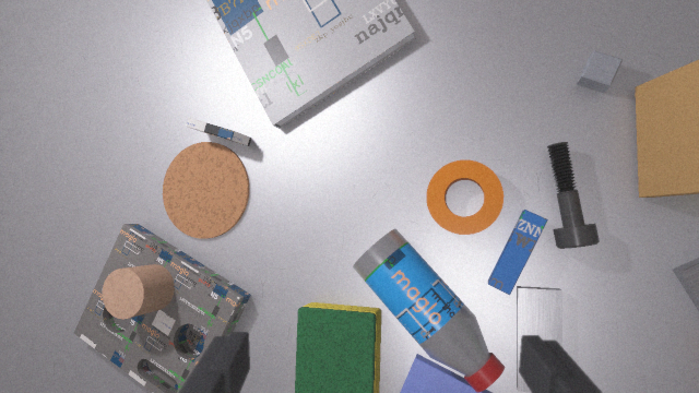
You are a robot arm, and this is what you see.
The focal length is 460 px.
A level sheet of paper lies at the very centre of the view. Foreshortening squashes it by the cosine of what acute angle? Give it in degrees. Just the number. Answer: 16
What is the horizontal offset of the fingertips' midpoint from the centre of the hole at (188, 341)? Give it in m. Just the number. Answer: 0.24
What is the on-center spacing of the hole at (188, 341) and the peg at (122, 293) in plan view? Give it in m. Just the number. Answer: 0.06
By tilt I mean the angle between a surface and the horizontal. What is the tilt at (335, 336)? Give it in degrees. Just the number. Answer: 0
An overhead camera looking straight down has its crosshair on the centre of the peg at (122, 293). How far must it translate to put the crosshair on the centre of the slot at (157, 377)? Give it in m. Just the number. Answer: 0.09
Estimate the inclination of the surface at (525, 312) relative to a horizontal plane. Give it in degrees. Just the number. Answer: 0
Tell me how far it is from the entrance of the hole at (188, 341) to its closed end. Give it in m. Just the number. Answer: 0.02
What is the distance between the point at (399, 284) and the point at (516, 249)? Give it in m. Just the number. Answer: 0.10
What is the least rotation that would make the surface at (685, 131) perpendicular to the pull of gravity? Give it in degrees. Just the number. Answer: 70
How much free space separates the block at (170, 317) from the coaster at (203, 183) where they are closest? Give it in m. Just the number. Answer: 0.02
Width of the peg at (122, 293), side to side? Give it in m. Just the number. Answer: 0.04
